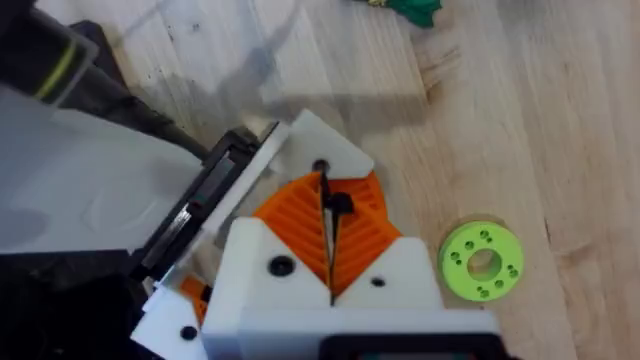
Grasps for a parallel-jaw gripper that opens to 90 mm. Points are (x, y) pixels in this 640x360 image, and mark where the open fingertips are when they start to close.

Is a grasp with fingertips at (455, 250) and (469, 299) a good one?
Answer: No

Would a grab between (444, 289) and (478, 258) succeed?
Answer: Yes

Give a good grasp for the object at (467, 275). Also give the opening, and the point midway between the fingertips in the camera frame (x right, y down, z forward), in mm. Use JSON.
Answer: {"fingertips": [[442, 291], [477, 256]], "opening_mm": 56, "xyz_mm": [151, 112, 408]}

